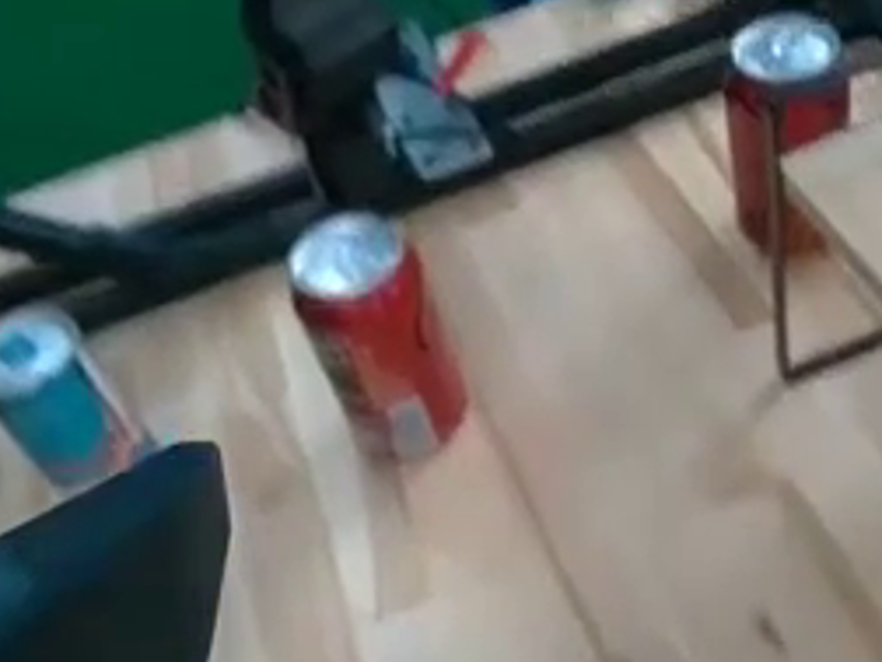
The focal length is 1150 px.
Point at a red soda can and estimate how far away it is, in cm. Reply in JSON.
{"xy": [365, 313], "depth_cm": 52.4}
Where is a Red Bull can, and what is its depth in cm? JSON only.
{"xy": [33, 373], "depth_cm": 50.5}
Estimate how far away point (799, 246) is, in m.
0.653
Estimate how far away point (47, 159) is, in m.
1.702
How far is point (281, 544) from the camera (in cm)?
58.0
